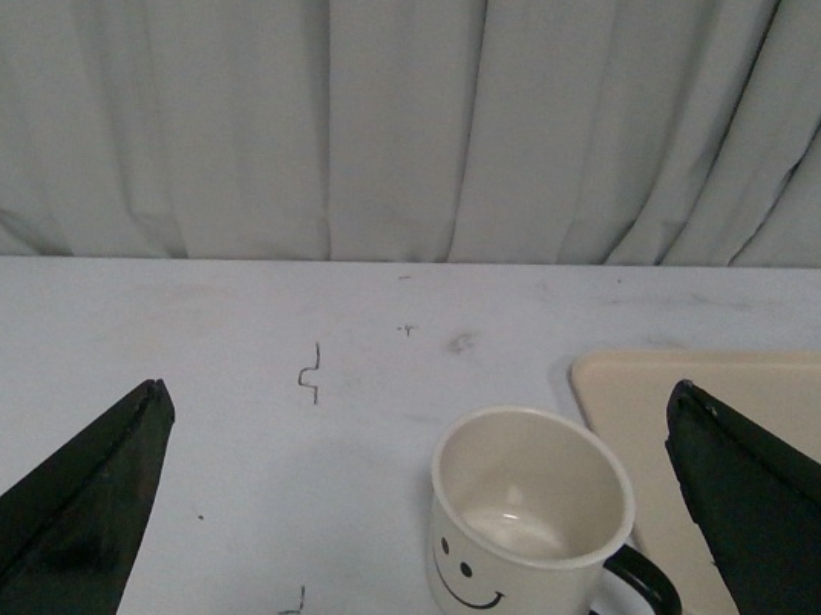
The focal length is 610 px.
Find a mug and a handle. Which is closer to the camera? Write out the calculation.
Mug: at (526, 507), depth ≈ 37.0 cm
Handle: at (642, 582), depth ≈ 27.0 cm
Compare the depths: 27.0 < 37.0
Closer to the camera: handle
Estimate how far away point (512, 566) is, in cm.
26.0
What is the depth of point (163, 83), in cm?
49.0
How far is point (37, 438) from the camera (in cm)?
42.1
